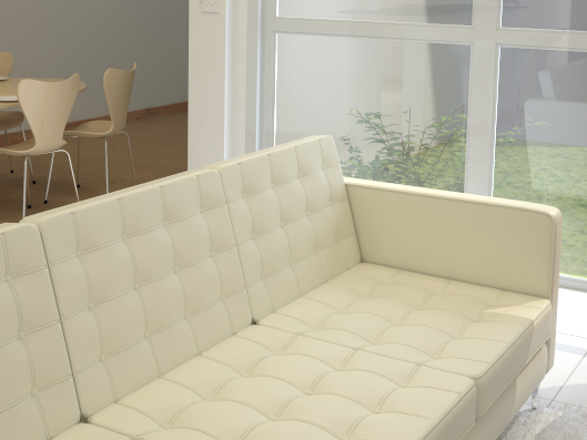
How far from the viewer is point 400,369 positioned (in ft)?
9.25

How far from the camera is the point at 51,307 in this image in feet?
7.85

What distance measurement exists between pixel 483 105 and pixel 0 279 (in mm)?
3228

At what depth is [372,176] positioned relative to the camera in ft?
17.6

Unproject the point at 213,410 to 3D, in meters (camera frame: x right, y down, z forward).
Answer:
(-0.20, 0.47, 2.52)

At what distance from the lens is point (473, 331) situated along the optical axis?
312 centimetres

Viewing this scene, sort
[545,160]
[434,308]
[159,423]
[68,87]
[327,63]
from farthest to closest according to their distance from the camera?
[68,87] > [327,63] > [545,160] > [434,308] > [159,423]

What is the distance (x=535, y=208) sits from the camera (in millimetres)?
3407

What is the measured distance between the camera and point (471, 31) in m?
4.92

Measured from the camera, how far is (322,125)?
546 centimetres

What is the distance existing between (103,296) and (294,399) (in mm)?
559

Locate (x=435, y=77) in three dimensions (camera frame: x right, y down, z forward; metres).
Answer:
(0.74, -0.74, 5.08)

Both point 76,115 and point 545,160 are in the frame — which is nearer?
point 545,160

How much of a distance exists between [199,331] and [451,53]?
8.75 feet

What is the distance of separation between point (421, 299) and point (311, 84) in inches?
91.0

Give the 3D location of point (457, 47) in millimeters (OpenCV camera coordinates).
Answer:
(844, -886, 4981)

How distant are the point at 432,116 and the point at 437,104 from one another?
0.24 ft

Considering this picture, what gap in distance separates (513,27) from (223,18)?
1628 mm

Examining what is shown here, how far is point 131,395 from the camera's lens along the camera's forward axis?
259 centimetres

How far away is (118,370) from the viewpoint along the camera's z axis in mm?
2569

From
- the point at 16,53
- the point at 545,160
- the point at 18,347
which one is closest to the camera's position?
the point at 18,347

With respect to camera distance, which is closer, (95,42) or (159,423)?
(159,423)

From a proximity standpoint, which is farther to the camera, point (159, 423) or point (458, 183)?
point (458, 183)
